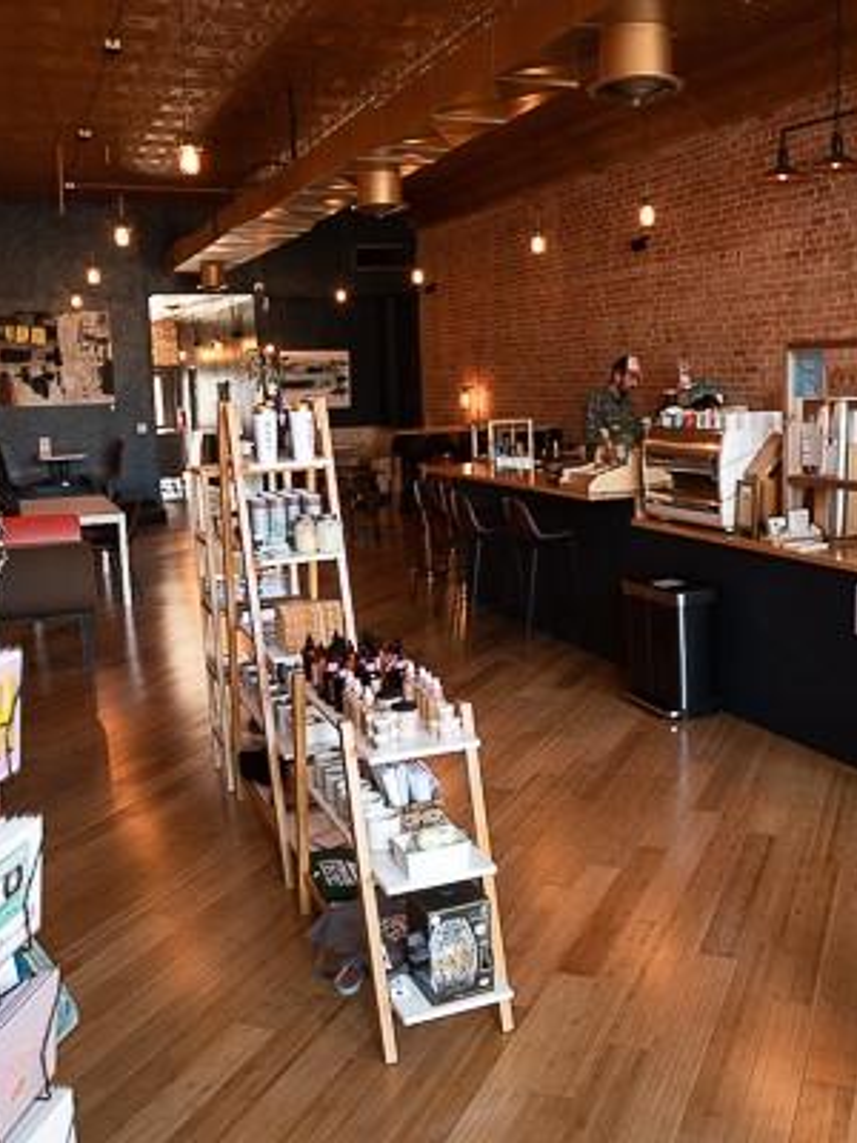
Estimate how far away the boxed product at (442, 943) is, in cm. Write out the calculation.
Edge pixels: (448, 885), (448, 1002)
Actual size ≈ 31.5 cm
Apparent size = 1002 - 885 = 117 px
Focal length ≈ 1150 px
Depth = focal length · actual size / apparent size = 1150 · 31.5 / 117 = 309.6 cm
